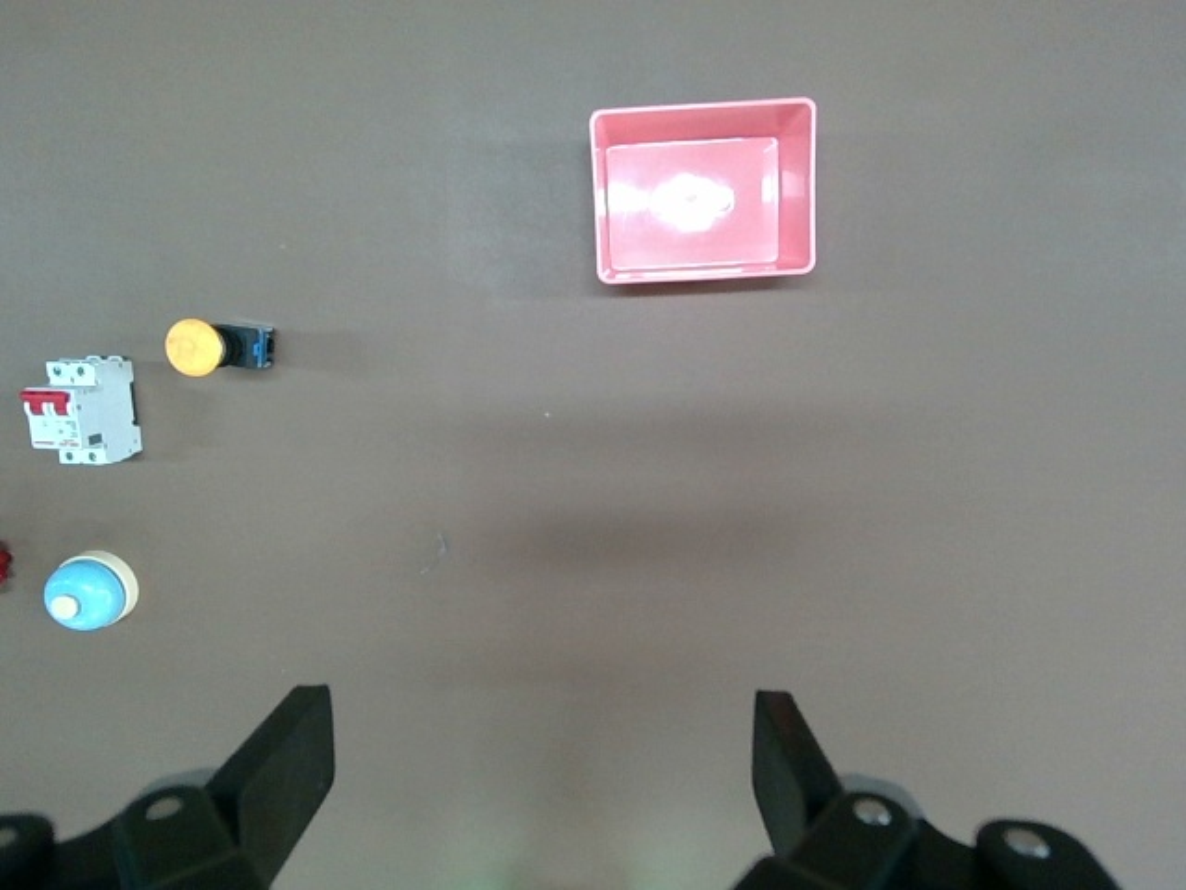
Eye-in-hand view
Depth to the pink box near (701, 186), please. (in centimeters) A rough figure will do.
53 centimeters.
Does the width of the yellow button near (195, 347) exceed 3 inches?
No.
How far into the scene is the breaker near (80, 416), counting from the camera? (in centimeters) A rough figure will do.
51 centimeters.
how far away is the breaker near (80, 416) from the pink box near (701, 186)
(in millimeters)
482 millimeters.
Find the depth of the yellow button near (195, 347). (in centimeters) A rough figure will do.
48 centimeters.
